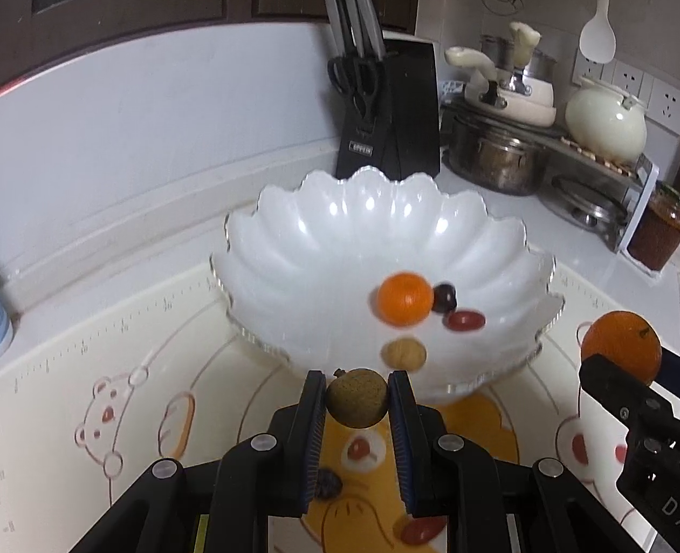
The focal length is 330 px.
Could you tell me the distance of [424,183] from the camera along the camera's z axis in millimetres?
358

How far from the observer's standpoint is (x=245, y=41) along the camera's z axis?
1.057 ft

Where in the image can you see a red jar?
[660,229]

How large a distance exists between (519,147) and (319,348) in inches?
18.40

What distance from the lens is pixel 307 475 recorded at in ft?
0.217

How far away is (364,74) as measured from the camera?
1.153ft

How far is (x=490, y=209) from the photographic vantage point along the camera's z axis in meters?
0.473

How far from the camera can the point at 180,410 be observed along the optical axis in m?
0.208

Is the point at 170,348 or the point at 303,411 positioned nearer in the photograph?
the point at 303,411

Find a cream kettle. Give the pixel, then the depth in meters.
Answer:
[605, 124], 0.359 meters

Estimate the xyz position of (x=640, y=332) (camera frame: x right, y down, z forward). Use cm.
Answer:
(13.9, 2.3, 10.5)

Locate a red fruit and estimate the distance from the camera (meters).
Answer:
(465, 321), 0.257 meters

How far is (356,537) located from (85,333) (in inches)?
11.76

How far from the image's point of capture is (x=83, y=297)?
0.292m

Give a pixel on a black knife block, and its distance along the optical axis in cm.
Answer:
(392, 113), 38.4 cm

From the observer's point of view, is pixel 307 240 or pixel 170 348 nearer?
pixel 170 348

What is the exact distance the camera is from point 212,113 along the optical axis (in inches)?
13.94

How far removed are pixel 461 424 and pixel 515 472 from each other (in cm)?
16.4

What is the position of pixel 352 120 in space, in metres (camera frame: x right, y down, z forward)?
(0.016, -0.220, 0.432)

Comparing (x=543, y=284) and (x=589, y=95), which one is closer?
(x=543, y=284)

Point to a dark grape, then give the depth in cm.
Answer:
[444, 297], 26.9 cm

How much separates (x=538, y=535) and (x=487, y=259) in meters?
0.304

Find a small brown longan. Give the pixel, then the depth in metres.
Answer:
(357,397), 0.106 metres
